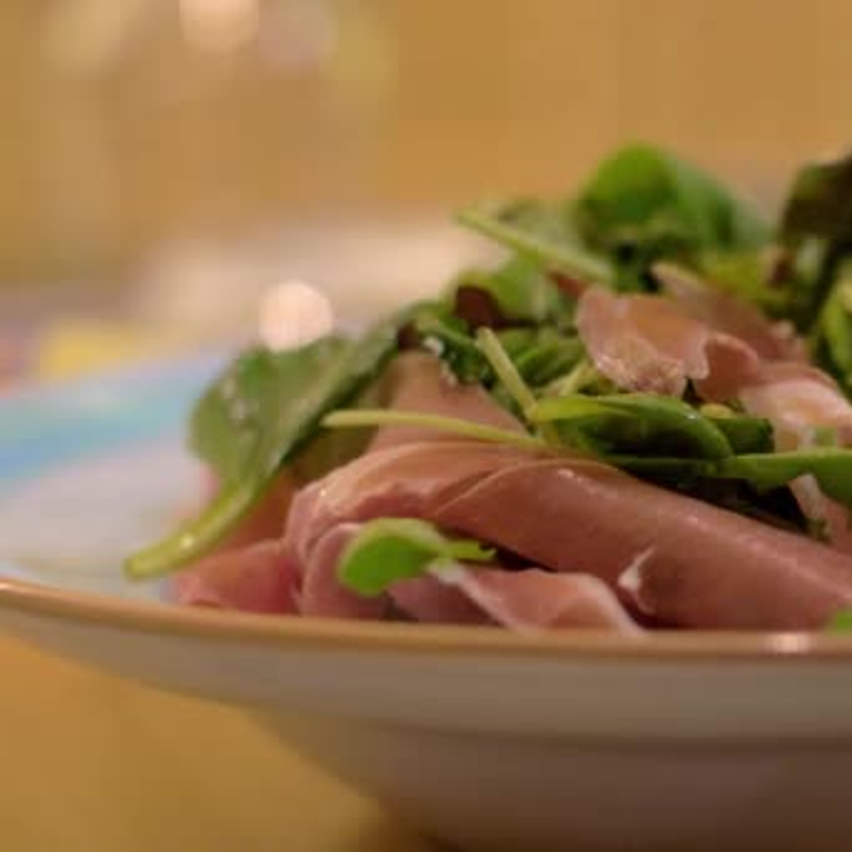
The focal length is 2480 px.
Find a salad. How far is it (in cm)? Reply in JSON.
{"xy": [763, 444], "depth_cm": 37.1}
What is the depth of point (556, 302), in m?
0.427
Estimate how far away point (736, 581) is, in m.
0.343
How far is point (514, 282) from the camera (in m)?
0.420
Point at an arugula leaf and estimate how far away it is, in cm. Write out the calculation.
Pixel: (265, 427)
Endpoints: (130, 574), (412, 307)
Apparent size = √((412 − 130)² + (574 − 307)²) = 388 px
Physical size ≈ 6.7 cm
Distance = focal length × physical size / apparent size = 2480 × 6.7 / 388 = 42.8 cm
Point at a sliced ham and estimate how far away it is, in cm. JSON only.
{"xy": [621, 536], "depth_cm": 35.0}
